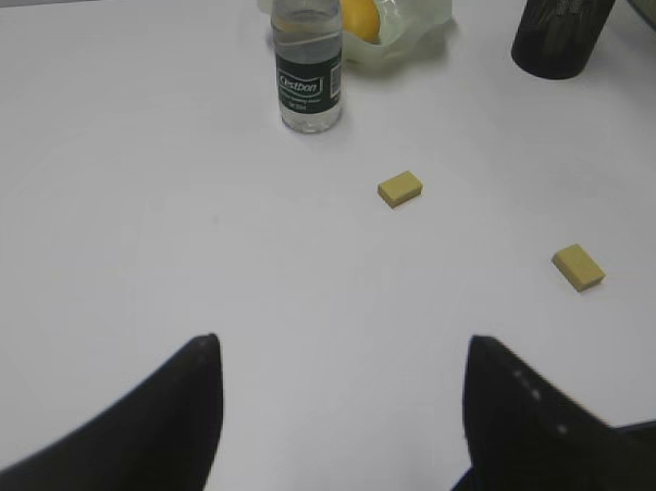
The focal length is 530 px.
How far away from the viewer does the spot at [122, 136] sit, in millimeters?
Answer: 491 mm
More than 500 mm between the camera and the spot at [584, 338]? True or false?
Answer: false
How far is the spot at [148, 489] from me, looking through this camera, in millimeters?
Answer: 80 mm
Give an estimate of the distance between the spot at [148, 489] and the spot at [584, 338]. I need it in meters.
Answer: 0.361 m
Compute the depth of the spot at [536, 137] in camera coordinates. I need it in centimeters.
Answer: 49.8 cm
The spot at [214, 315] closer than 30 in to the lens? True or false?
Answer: true
